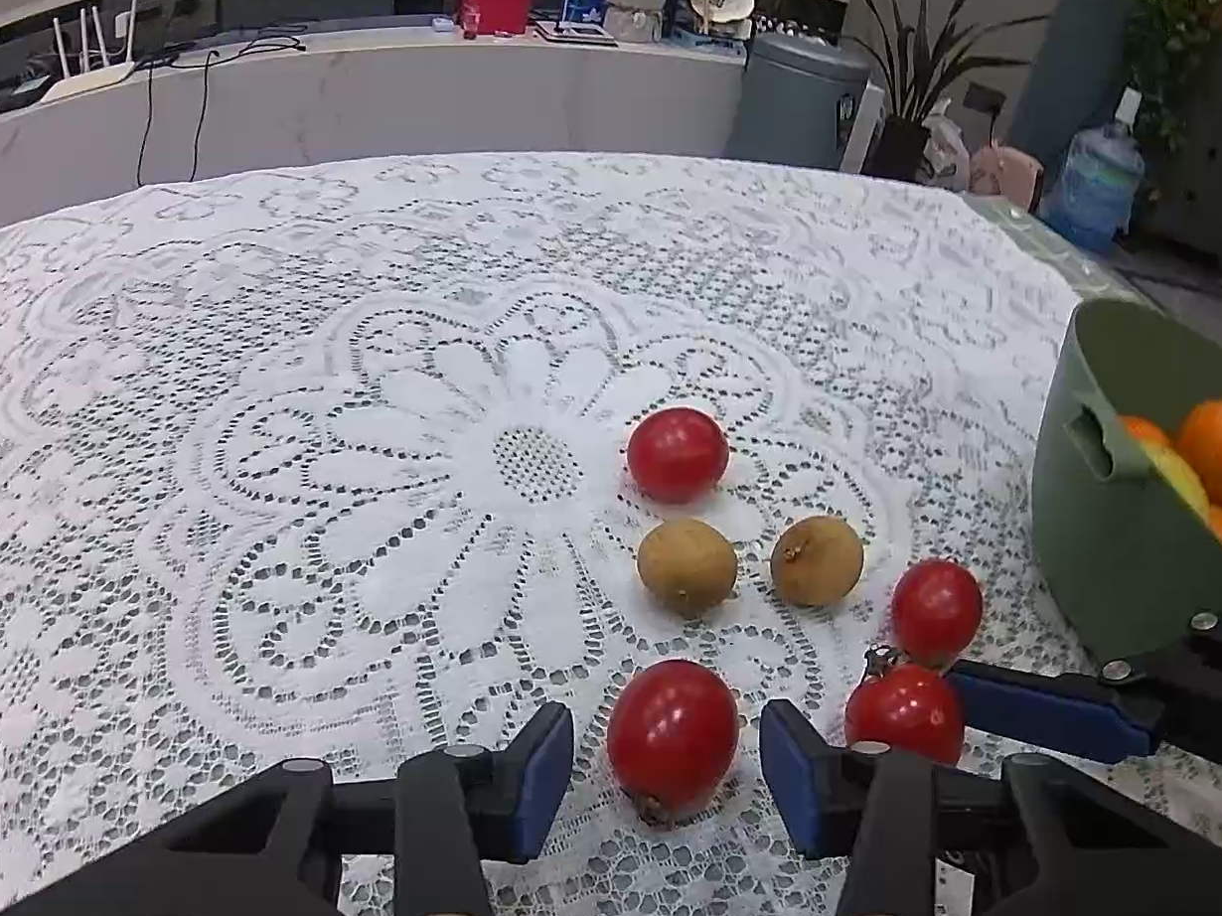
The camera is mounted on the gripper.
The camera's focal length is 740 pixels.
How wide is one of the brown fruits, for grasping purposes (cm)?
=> 2.6 centimetres
